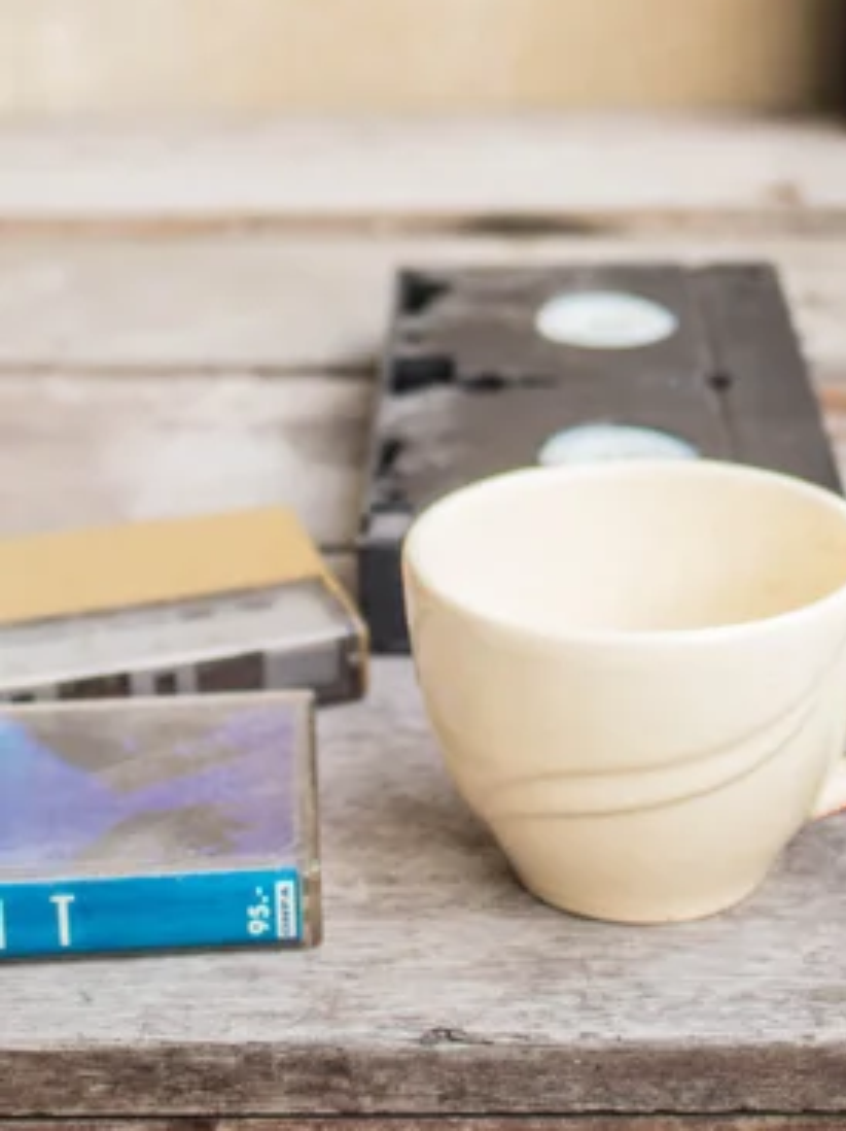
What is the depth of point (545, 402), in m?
0.96
